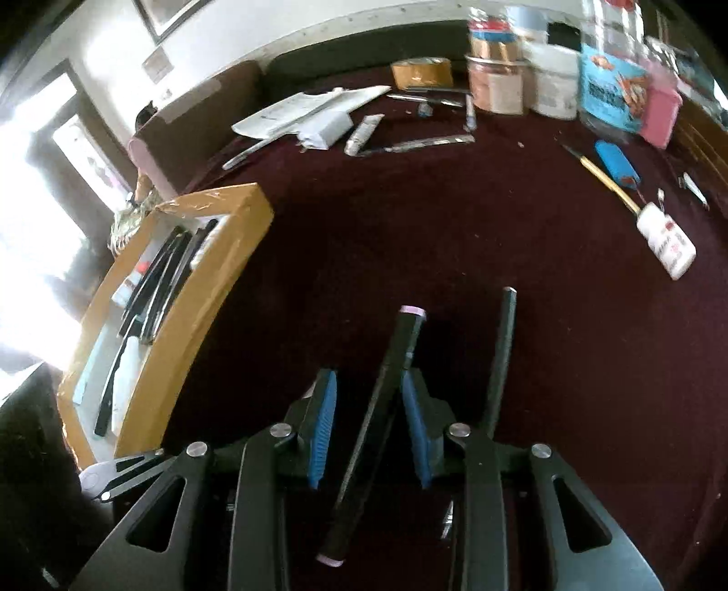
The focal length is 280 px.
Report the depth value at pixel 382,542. 10.2cm, roughly.
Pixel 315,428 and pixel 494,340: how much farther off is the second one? Roughly 5.9cm farther from the camera.
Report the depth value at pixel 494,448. About 6.7cm.
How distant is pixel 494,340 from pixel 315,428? It's about 10.7cm.
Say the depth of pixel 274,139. Around 37.4cm.
